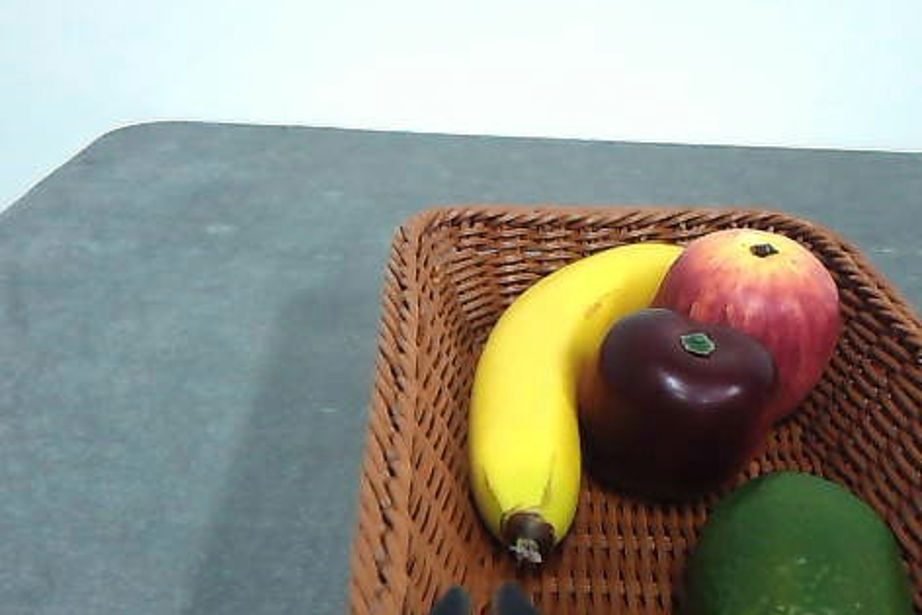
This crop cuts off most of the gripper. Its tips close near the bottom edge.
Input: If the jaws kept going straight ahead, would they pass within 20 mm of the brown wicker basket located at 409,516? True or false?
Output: false
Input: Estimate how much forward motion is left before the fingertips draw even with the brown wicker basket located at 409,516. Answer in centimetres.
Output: Approx. 9.7 cm.
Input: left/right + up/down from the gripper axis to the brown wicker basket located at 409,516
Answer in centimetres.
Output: Move the gripper 2.0 cm left and 3.7 cm down.
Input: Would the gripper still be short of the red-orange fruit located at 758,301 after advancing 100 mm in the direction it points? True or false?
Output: true
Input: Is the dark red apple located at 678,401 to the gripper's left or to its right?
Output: Looks like right.
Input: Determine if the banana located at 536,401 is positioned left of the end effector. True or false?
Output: false
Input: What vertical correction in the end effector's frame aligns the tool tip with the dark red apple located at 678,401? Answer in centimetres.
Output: The gripper's vertical error to the dark red apple located at 678,401, expressed in its own frame, is 2.5 cm down.
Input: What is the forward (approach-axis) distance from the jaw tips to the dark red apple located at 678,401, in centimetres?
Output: The dark red apple located at 678,401: 15.0 cm.
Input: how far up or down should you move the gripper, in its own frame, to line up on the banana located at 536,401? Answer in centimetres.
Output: The gripper's vertical error to the banana located at 536,401, expressed in its own frame, is 3.1 cm down.
